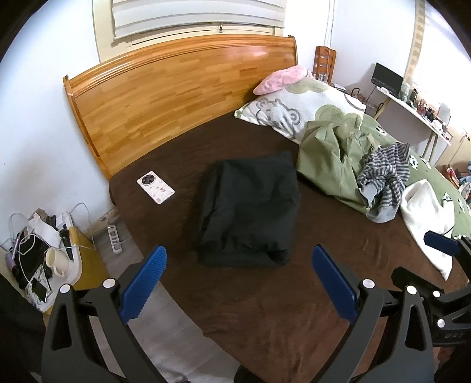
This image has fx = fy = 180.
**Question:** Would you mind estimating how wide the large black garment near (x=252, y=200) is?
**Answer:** 10.5 inches

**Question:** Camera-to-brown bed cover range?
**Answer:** 14.7 inches

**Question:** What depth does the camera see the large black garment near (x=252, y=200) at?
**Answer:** 21.0 inches

